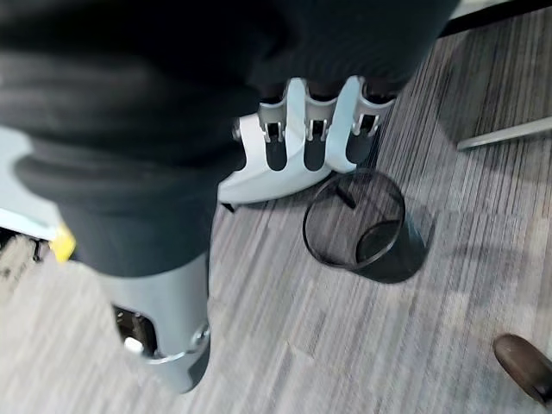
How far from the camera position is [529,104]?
63.7 cm

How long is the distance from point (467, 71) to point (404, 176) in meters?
0.345

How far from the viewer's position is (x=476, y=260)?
594 millimetres

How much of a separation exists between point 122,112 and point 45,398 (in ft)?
7.319

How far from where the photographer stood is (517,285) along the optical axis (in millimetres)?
541

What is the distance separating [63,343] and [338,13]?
2232 mm

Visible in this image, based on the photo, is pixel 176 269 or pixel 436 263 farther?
pixel 436 263

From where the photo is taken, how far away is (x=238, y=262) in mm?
1017

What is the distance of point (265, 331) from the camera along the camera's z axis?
83.4 centimetres

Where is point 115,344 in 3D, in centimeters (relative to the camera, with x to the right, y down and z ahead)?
(-73.0, 60.6, 131.6)

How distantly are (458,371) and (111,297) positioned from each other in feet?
2.284

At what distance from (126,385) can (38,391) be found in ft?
3.375

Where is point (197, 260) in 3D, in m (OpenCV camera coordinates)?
(-0.017, 0.010, 0.067)

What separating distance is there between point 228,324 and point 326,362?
14.54 inches

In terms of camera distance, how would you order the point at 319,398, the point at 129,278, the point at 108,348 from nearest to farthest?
the point at 129,278, the point at 319,398, the point at 108,348

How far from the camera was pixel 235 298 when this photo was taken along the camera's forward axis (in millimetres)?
956

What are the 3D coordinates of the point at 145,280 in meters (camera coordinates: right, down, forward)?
(-0.028, 0.014, 0.063)

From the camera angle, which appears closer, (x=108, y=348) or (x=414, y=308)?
(x=414, y=308)

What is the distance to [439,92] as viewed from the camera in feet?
2.587

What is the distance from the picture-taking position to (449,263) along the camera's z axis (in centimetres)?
62.1

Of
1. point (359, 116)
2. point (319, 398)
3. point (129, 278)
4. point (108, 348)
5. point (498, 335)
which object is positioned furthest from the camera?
point (108, 348)

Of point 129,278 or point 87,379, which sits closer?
point 129,278

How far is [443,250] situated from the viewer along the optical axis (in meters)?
0.637
